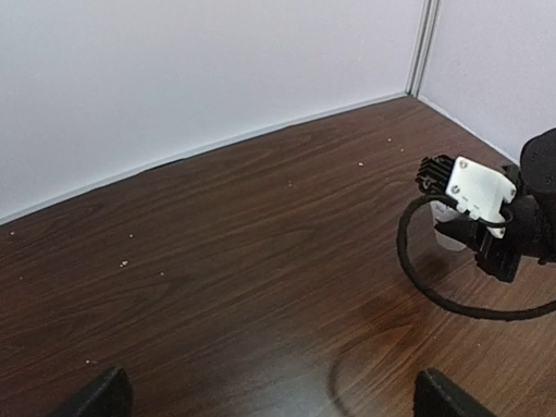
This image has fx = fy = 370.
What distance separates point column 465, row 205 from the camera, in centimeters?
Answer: Approximately 27.8 cm.
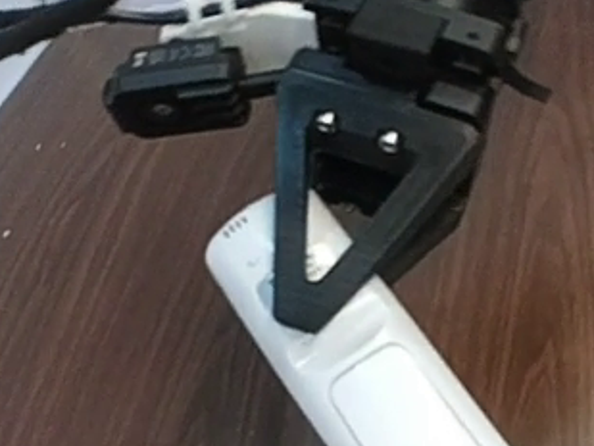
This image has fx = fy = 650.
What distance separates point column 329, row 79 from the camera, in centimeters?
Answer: Approximately 20.2 cm.
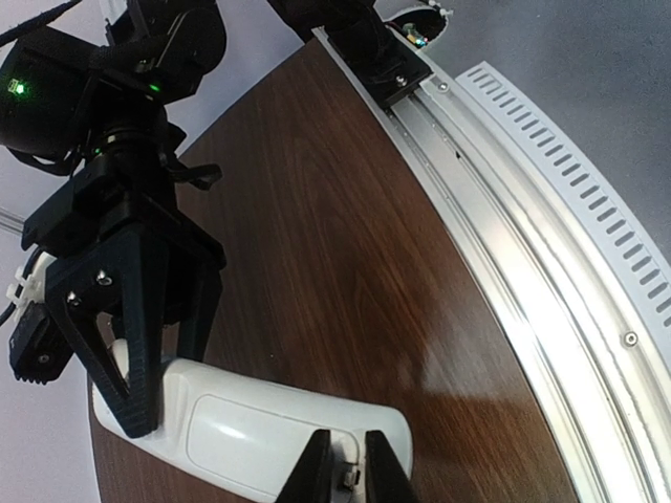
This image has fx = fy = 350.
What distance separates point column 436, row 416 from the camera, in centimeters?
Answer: Approximately 23.0 cm.
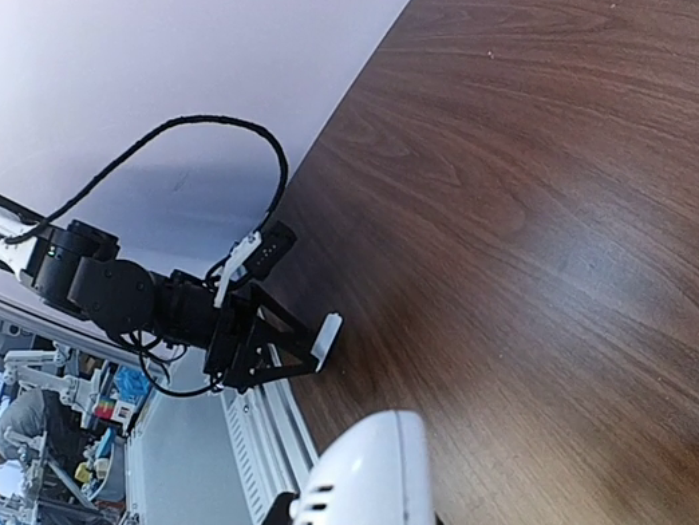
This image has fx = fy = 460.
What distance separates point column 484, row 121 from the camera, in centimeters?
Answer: Approximately 39.5 cm.
